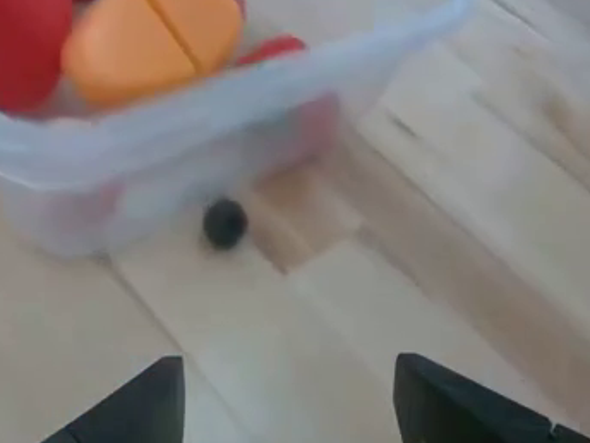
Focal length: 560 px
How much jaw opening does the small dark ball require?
About 1.6 cm
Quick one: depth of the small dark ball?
About 18.6 cm
